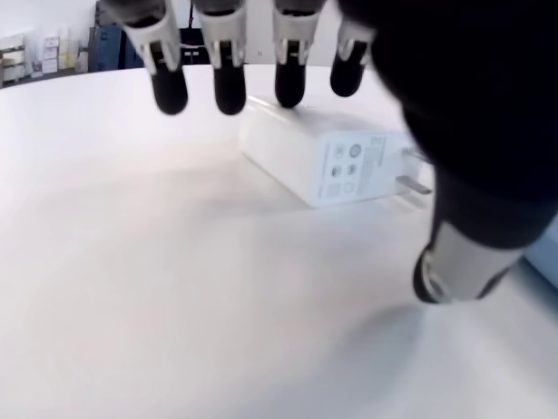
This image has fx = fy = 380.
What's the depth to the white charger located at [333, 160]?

Roughly 128 millimeters.

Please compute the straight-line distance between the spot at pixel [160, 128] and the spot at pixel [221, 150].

Roughly 53 millimeters.

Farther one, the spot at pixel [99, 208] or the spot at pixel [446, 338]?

The spot at pixel [99, 208].

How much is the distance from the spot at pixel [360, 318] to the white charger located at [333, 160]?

Roughly 59 millimeters.

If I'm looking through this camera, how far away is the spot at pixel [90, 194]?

Roughly 128 millimeters.

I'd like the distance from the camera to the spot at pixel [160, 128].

Roughly 209 millimeters.

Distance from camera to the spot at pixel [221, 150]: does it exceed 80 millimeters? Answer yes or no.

Yes.

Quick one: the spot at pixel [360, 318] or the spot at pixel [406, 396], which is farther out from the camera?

The spot at pixel [360, 318].

